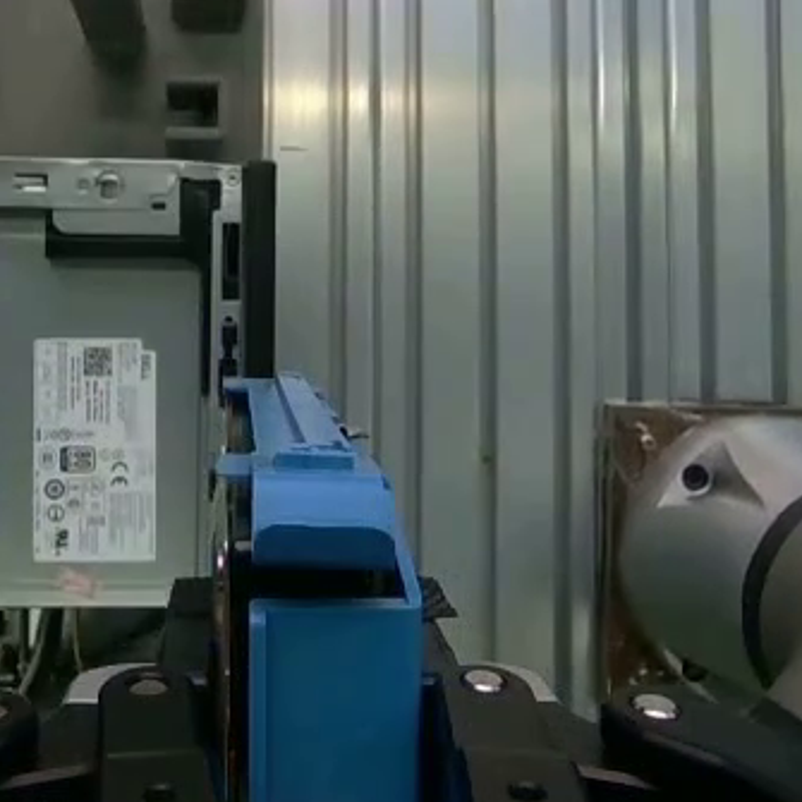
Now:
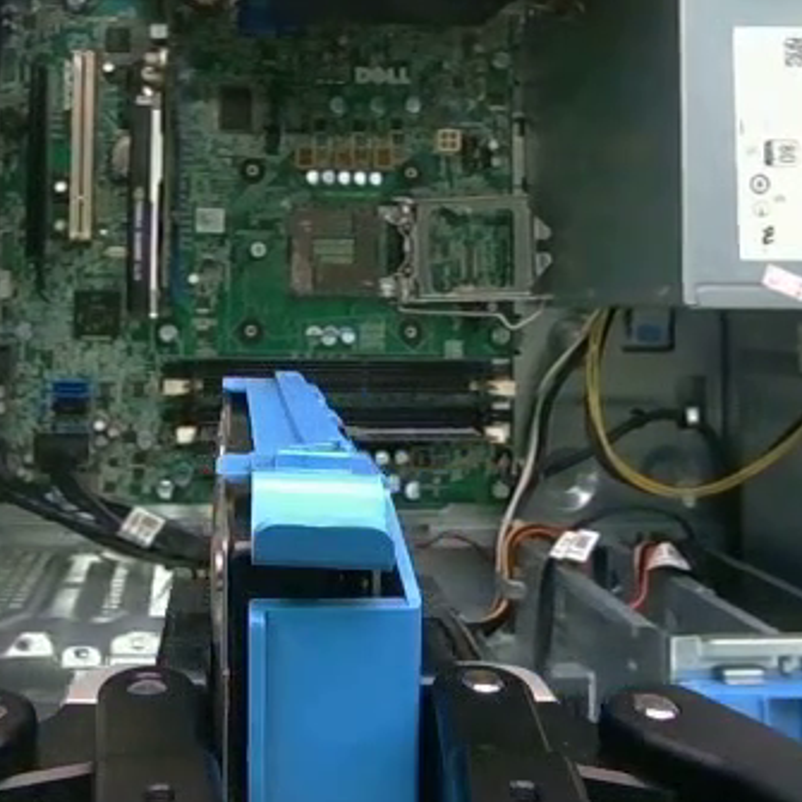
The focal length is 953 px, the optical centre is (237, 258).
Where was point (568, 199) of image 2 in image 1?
hidden
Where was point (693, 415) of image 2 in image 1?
hidden
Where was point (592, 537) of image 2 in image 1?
out of view
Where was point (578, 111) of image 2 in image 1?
hidden
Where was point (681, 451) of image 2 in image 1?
hidden
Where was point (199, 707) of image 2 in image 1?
on the gripper
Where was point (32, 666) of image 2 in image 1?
out of view
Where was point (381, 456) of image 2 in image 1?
out of view
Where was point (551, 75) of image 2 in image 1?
hidden
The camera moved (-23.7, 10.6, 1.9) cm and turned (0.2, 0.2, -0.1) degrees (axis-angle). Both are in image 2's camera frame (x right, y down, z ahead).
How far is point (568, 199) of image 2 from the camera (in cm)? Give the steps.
Same point in image 1: hidden, so can't triangulate
Depth by eye ~ 40.5 cm
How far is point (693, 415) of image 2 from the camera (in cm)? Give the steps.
Same point in image 1: hidden, so can't triangulate
Depth by eye ~ 45.4 cm
